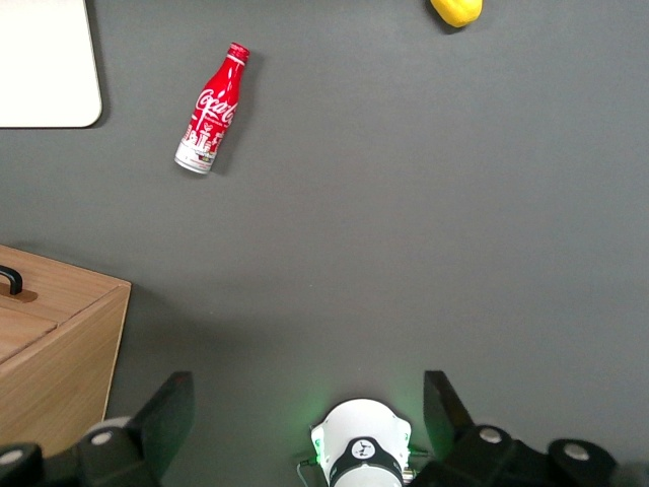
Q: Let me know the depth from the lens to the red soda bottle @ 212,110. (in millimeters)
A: That's 565 millimeters.
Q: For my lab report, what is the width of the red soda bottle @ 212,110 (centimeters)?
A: Around 5.6 centimeters across.
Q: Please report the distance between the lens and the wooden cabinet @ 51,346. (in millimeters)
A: Close to 483 millimeters.
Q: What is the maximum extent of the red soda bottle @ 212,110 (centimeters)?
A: I'd say 19.4 centimeters.
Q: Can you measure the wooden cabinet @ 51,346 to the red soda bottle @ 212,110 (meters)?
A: The distance is about 0.377 meters.
